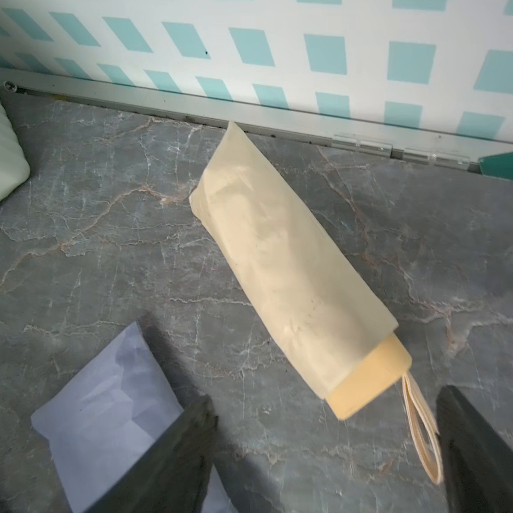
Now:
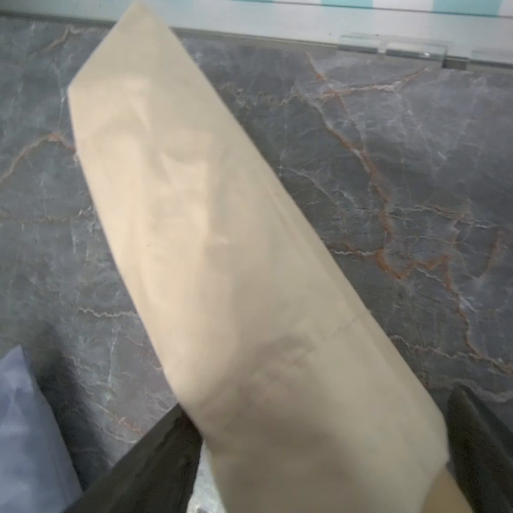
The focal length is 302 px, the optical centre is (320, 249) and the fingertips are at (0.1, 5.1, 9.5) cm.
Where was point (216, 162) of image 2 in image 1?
[288, 207]
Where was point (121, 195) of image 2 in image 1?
[237, 222]
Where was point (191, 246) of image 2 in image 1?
[281, 245]
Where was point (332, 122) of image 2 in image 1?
[333, 184]
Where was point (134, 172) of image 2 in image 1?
[245, 211]
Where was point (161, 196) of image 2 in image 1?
[261, 222]
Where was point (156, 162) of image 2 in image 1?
[258, 206]
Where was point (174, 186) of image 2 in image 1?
[268, 218]
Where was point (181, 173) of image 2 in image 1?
[271, 212]
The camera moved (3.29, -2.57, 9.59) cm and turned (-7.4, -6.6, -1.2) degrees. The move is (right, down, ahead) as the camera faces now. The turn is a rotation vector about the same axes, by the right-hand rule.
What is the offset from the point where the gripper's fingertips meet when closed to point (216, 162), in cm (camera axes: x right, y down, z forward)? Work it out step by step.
In image 1: (288, 207)
Lens distortion: small
Corrected for the turn = (288, 207) rotated by (7.4, 6.6, 1.2) degrees = (324, 166)
Shift in x = 324 - 216 = 108 px
Pixels from centre = 324 - 320 = 4 px
Depth = (focal length * move right - pixels from centre * move ahead) / shift = (302 * 3.29 - 4 * 9.59) / 108 = (993.58 - 38.36) / 108 = 955.22 / 108 = 8.8 cm
Right of the camera: about -3.1 cm
Down from the camera: about -2.4 cm
Offset = (right, down, depth) - fingertips = (-3.1, -2.4, 8.8) - (0.1, 5.1, 9.5) = (-3.2, -7.5, -0.7) cm
Between the fingers? no
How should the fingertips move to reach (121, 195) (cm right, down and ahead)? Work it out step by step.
In image 1: (237, 222)
Lens distortion: small
Corrected for the turn = (237, 222) rotated by (7.4, 6.6, 1.2) degrees = (273, 182)
Shift in x = 273 - 121 = 152 px
Pixels from centre = 273 - 320 = -47 px
Depth = (focal length * move right - pixels from centre * move ahead) / shift = (302 * 3.29 - (-47) * 9.59) / 152 = (993.58 - (-450.73)) / 152 = 1444.31 / 152 = 9.5 cm
Right of the camera = (x - centre x) * depth / focal length = (121 - 320) * 9.5 / 302 = -6.3 cm
Down from the camera = (y - centre y) * depth / focal length = (195 - 249) * 9.5 / 302 = -1.7 cm
Offset = (right, down, depth) - fingertips = (-6.3, -1.7, 9.5) - (0.1, 5.1, 9.5) = (-6.4, -6.8, 0.0) cm
Between the fingers? no
